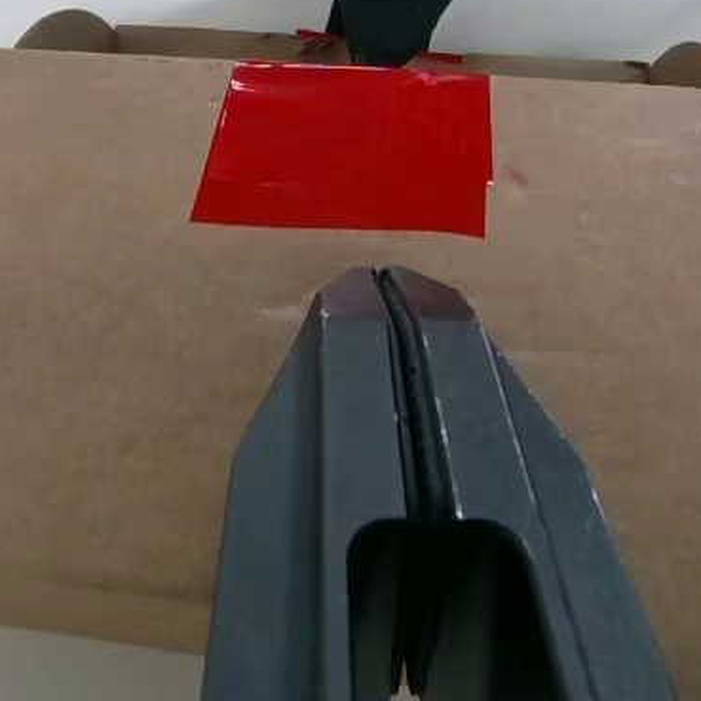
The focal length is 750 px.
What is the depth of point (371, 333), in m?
0.07
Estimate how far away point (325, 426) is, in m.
0.06
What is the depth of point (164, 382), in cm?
9.9
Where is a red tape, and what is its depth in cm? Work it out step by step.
Pixel: (320, 149)
Opposite edges: (213, 142), (490, 155)
Size in pixels = √((490 − 213)² + (155 − 142)²) = 277 px
Actual size ≈ 4.6 cm
Distance from the camera = focal length × actual size / size in pixels = 750 × 4.6 / 277 = 12.5 cm
